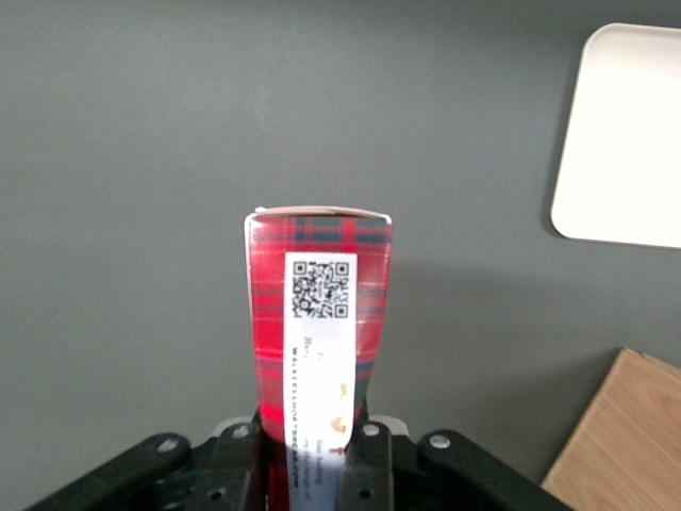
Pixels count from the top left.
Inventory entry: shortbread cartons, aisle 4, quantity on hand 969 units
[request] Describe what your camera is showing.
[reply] My black gripper is holding a red plaid carton with a white label and QR code above a grey surface, with a pale tray and a piece of wood off to the right.
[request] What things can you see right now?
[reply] I can see a carton held in my black gripper, a pale tray with rounded corners, and a piece of light brown wood on a grey surface.
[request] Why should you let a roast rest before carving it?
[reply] Resting lets the juices settle back through the meat, so less runs out when you cut it.
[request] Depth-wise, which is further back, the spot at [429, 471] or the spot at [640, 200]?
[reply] The spot at [640, 200].
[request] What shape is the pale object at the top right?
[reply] It looks like a rectangle with rounded corners, though part of it is out of view.
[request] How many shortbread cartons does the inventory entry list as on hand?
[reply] 969 units
